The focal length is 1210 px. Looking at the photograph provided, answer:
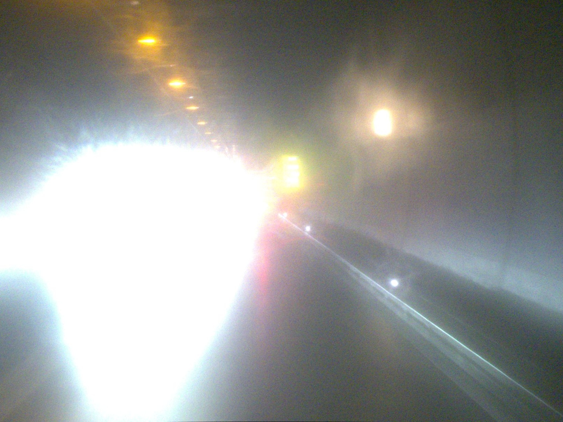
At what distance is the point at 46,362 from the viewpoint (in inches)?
424

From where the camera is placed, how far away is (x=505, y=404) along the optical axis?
343 inches

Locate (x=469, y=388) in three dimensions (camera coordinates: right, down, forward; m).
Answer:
(1.48, 1.38, 9.47)

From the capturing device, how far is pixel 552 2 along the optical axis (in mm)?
13377

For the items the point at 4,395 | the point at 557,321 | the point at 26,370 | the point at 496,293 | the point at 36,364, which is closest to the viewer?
the point at 4,395

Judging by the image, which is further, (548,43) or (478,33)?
(478,33)

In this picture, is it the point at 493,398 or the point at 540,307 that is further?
the point at 540,307

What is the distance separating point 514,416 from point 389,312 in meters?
7.04

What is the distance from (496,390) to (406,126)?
1779 centimetres

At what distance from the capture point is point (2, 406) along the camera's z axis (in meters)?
8.31

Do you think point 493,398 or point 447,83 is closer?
point 493,398

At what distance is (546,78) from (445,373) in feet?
16.9

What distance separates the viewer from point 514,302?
14696 mm

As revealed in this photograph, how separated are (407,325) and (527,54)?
3724mm

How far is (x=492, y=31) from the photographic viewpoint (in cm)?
1647

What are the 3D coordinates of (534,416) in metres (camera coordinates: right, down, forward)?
(1.75, 1.42, 8.39)

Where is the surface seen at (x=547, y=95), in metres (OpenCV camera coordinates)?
(3.11, -1.35, 14.15)

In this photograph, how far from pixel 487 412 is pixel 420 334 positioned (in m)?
4.46

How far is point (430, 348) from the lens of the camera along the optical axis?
11.6 m

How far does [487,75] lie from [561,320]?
552cm

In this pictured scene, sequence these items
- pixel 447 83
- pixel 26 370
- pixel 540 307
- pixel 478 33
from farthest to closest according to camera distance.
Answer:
1. pixel 447 83
2. pixel 478 33
3. pixel 540 307
4. pixel 26 370

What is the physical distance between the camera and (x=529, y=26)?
47.2 ft

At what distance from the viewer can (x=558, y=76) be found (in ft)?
44.1
